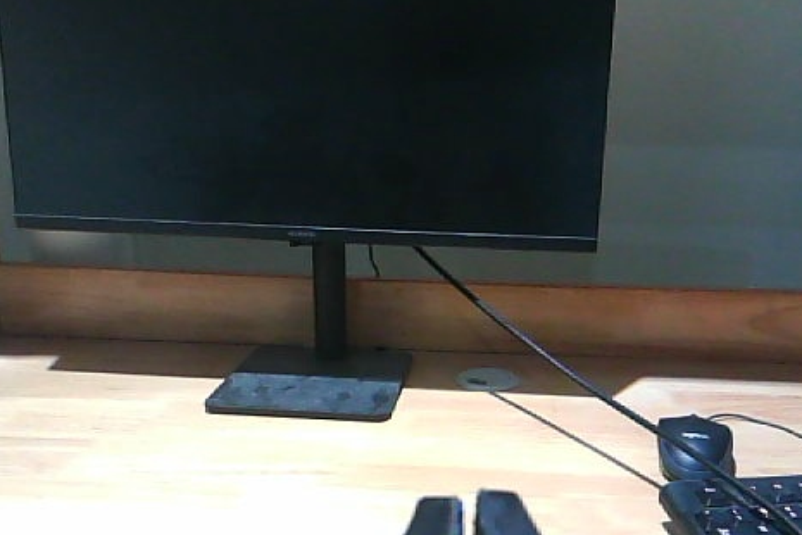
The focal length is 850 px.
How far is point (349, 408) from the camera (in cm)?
79.1
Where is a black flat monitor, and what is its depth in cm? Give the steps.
Pixel: (304, 95)
Opposite edges: (14, 188), (601, 188)
Apparent size = 601 - 14 = 587 px
True size ≈ 53.1 cm
Distance = focal length × true size / apparent size = 850 × 53.1 / 587 = 76.9 cm
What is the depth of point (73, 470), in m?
0.670
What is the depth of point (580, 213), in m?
0.768
